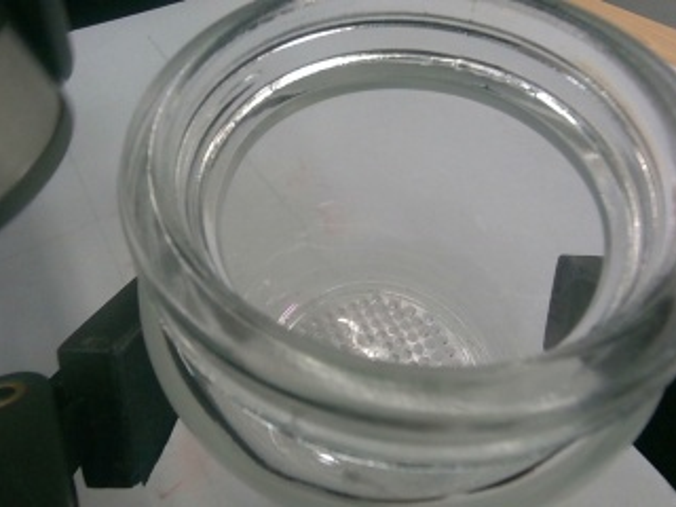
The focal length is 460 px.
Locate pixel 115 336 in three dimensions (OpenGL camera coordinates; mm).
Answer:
(-33, -12, -68)

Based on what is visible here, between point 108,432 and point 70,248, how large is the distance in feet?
0.69

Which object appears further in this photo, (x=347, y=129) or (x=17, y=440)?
(x=347, y=129)

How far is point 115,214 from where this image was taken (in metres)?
0.26

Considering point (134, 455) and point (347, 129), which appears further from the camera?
point (347, 129)

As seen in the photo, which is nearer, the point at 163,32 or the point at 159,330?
the point at 159,330

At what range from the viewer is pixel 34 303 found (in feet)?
0.74

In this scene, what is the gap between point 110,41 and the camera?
1.281ft

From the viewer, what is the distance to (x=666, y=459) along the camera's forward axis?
0.242 feet

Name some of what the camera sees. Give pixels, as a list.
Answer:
- empty jar [423, 263]

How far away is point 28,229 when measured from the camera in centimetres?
25.6

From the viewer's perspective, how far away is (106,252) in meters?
0.24

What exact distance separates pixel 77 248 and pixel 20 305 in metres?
0.04

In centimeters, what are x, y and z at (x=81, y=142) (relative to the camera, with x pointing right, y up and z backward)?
(-17.1, 7.4, -30.5)

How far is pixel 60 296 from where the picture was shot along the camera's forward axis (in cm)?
22.6

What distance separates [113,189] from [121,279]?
72mm

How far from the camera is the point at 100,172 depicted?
0.28 m
